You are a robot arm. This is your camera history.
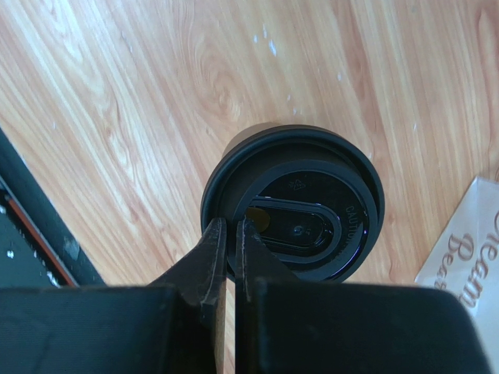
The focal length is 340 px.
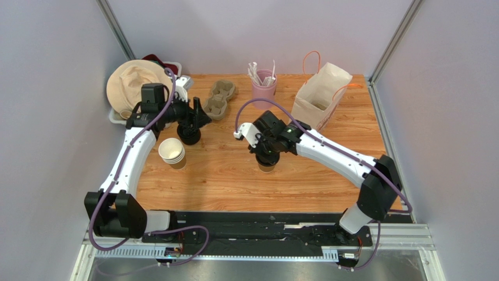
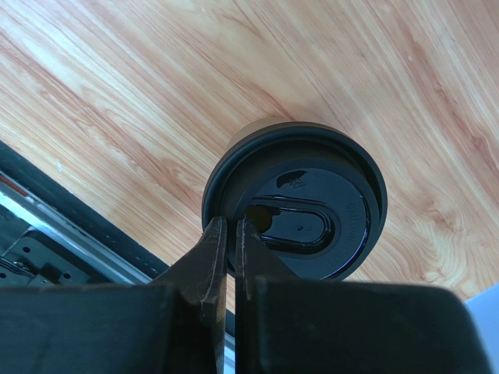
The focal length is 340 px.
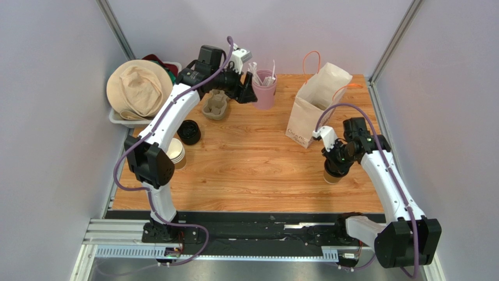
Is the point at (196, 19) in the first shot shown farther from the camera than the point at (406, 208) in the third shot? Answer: No.
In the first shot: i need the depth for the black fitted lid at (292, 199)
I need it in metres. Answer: 0.149 m.
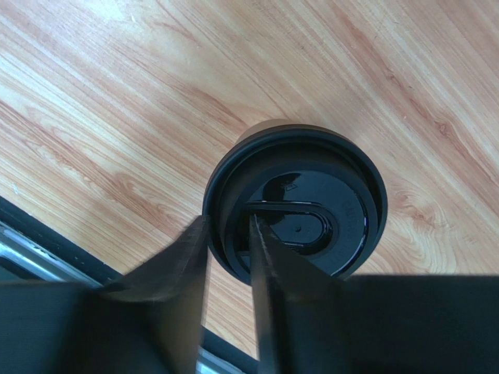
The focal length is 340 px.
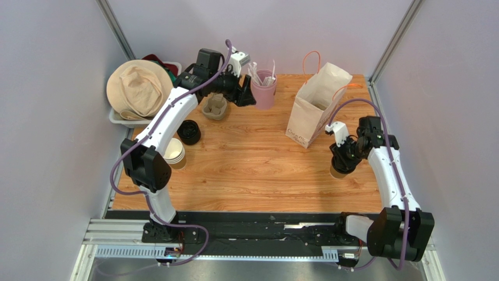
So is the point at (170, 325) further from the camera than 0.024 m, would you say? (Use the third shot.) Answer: Yes.
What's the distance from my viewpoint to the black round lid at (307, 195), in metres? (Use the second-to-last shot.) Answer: 0.145 m.
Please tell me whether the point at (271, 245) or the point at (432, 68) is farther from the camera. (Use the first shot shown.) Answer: The point at (432, 68).
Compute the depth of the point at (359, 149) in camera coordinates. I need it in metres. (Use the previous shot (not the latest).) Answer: 0.153 m.
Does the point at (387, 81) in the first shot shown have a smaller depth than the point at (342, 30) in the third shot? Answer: No.
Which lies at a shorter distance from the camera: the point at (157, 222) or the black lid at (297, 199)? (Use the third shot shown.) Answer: The black lid at (297, 199).
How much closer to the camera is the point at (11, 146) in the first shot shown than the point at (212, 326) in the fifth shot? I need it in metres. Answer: 0.058 m.
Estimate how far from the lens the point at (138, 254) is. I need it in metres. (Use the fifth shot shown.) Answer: 0.275 m.
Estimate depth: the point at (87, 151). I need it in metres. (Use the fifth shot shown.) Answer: 0.239 m.
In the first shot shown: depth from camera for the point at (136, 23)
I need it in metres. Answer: 0.226 m.
